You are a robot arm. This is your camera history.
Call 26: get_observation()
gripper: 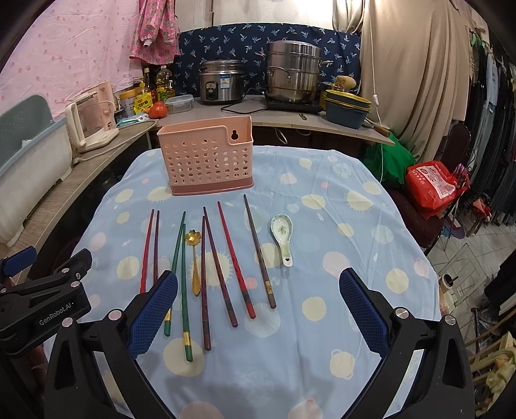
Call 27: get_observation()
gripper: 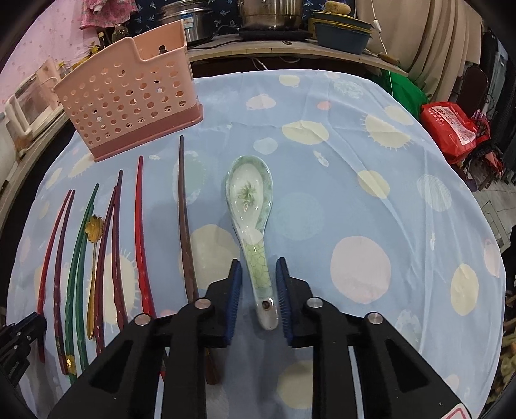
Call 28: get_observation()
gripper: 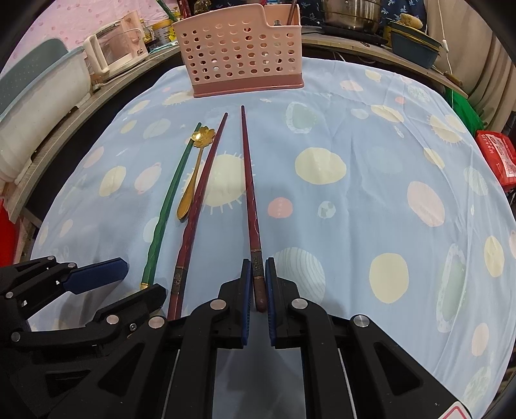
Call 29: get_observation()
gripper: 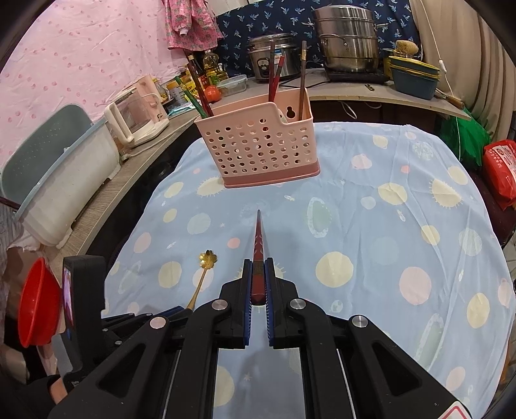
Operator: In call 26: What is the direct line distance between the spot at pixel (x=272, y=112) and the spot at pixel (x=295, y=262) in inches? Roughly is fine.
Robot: about 30 inches
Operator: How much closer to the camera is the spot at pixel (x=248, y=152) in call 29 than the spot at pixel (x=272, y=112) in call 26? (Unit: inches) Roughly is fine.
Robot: 20 inches
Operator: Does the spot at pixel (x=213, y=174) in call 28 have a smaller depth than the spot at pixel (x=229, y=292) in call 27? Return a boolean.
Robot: false
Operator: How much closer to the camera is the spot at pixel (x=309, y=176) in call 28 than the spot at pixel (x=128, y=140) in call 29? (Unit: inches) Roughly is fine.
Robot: 16 inches
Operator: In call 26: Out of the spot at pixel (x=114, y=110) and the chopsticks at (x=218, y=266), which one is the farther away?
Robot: the spot at pixel (x=114, y=110)
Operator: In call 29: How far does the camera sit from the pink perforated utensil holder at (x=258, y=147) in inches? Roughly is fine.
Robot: about 12 inches
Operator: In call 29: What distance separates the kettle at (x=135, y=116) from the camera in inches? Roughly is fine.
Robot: about 24 inches
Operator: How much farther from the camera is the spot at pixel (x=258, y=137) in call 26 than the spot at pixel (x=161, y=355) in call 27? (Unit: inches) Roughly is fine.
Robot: 30 inches
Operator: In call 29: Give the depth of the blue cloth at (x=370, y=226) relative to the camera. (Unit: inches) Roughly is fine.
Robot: about 10 inches
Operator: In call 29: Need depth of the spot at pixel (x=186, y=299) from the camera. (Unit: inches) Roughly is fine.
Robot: about 10 inches
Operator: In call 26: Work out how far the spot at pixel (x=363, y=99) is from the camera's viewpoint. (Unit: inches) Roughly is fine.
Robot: about 29 inches
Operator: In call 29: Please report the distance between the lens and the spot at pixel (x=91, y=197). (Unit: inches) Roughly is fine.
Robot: about 18 inches
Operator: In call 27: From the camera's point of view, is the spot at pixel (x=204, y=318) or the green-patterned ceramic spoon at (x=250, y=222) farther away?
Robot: the green-patterned ceramic spoon at (x=250, y=222)
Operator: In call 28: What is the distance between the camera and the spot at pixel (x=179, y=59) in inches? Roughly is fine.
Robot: about 21 inches
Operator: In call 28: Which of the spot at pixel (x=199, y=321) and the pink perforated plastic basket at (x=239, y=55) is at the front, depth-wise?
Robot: the spot at pixel (x=199, y=321)
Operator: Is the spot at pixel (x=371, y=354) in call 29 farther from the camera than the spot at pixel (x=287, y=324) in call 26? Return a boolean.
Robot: false
